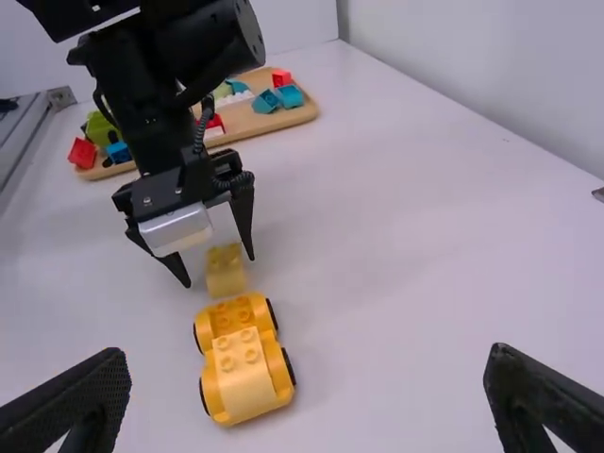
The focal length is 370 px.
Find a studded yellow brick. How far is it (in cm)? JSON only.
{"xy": [225, 273], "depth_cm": 33.0}
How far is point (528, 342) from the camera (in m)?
0.26
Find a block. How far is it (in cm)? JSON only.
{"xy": [82, 155], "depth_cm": 53.7}
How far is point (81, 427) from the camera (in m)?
0.08
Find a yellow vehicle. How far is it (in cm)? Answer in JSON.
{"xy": [246, 381], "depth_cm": 22.7}
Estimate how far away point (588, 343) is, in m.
0.26
